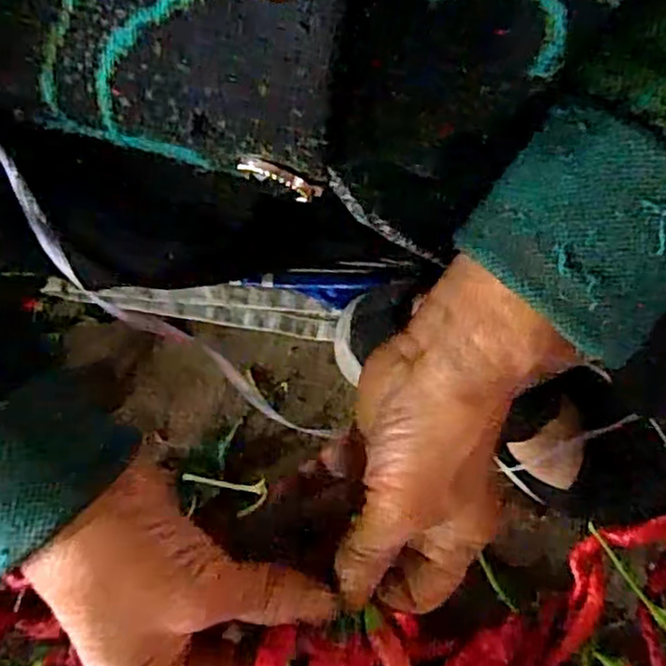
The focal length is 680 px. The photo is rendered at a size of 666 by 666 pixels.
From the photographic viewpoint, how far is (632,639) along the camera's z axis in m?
0.389

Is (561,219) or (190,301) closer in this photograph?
(561,219)

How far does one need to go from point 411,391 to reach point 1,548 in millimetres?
142

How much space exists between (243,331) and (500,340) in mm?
256

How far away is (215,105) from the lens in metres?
0.188

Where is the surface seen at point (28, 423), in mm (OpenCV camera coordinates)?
(-95, 29, 223)

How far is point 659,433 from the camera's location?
1.364ft

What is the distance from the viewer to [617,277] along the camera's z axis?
8.96 inches

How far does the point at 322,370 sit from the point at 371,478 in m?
0.215

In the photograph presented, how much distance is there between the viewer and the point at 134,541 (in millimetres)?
227

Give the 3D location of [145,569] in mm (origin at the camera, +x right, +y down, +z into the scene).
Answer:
(-60, 77, 226)

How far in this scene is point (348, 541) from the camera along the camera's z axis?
0.872 ft

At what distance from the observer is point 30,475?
220mm

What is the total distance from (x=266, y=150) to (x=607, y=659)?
0.352 meters

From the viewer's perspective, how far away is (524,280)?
0.774ft

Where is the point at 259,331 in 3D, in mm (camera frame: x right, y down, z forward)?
(-47, 0, 466)

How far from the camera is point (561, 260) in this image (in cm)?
22.8

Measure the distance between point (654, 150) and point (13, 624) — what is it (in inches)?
16.38

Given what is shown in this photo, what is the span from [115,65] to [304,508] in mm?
312
